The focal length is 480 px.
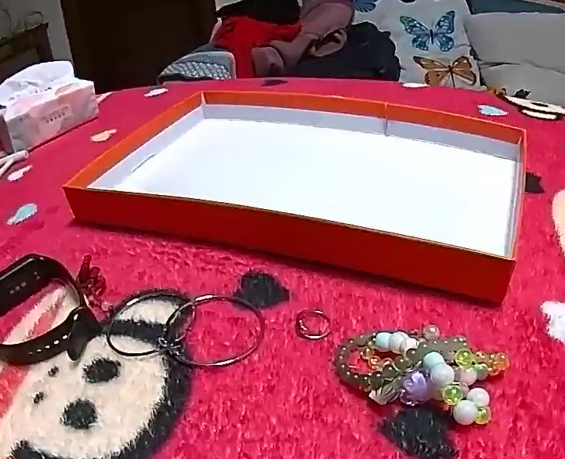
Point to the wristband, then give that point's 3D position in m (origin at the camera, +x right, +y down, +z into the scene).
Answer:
[30, 312], at (-0.155, 0.041, 0.263)

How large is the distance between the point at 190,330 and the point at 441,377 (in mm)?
123

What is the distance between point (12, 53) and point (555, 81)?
2.45 metres

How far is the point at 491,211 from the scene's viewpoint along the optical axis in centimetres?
29.8

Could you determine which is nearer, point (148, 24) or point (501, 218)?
point (501, 218)

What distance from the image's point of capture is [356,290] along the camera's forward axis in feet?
0.81

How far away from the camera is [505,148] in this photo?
36.0cm

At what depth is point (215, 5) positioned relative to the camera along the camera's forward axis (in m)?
2.08

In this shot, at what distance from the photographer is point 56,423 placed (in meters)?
0.19

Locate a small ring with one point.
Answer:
(313, 323)

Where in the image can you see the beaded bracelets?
(425, 370)

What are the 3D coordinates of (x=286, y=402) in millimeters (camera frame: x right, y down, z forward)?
(1, 71, 188)

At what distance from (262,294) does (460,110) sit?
0.33 m

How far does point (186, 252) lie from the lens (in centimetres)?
28.9

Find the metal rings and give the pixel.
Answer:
[194,327]

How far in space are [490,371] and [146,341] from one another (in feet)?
0.53

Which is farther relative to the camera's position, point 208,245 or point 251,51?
point 251,51

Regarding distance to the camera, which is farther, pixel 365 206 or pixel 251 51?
pixel 251 51

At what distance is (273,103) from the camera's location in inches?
17.22

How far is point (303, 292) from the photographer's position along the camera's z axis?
24.9 cm

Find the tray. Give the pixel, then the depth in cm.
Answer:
(304, 237), 25.7 cm

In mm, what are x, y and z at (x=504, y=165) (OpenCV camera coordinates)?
(171, -59, 353)
